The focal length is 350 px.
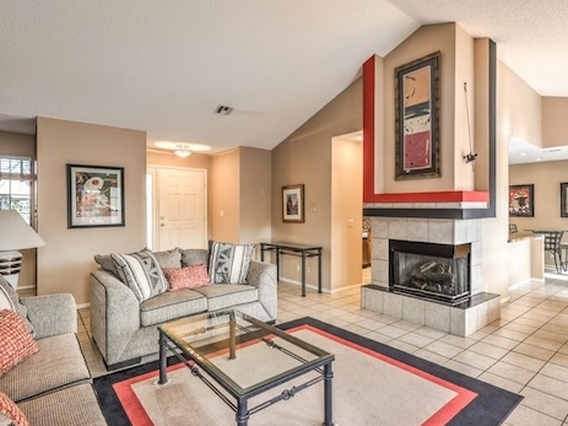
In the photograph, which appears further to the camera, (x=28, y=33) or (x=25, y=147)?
(x=25, y=147)

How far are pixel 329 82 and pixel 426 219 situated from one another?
2288mm

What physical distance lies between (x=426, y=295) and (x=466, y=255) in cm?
64

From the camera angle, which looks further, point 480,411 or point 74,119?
point 74,119

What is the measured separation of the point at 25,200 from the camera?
222 inches

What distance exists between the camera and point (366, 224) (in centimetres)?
704

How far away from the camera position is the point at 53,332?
2583 millimetres

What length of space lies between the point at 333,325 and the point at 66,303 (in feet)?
8.15

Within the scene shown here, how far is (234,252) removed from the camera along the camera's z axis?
397cm

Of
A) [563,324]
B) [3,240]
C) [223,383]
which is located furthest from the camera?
[563,324]

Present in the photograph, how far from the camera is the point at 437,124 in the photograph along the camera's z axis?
3.74 meters

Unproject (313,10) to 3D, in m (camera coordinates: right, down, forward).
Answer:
(0.30, -1.97, 3.28)

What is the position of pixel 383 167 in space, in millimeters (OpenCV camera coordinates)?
(1316, -599, 4412)

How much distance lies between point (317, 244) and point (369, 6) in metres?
3.32

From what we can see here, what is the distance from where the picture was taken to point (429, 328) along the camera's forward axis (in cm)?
365

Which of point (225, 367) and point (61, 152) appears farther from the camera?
point (61, 152)

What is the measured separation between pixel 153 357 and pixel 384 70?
412 cm

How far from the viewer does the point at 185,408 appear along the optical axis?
2.39 m

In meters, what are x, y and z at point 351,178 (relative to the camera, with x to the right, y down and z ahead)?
(1.09, -0.55, 5.40)

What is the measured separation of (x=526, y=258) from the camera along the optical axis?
554cm

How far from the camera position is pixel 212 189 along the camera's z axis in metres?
7.14

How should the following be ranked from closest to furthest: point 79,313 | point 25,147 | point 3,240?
point 3,240
point 79,313
point 25,147

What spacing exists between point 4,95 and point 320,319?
4290mm
